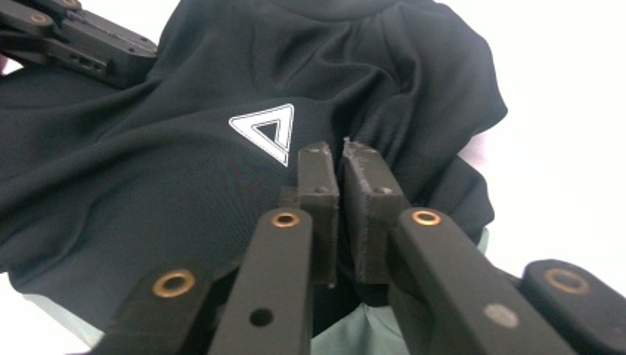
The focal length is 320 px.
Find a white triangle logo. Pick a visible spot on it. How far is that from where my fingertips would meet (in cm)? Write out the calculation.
Where the fingertips would meet: at (337, 202), depth ≈ 11.2 cm
White triangle logo: at (276, 116), depth ≈ 13.9 cm
Forward = object depth - fingertip depth = 13.9 - 11.2 = 2.7 cm
Right of the fingertips ≈ -2.4 cm
Down from the fingertips ≈ -3.5 cm
Distance = √(forward² + right² + down²) = √(2.7² + (-2.4)² + (-3.5)²) = 5.0 cm
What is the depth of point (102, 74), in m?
0.14
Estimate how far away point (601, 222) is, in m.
0.11
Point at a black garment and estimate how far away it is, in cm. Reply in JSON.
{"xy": [139, 188], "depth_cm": 13.5}
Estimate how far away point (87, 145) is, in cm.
14.5
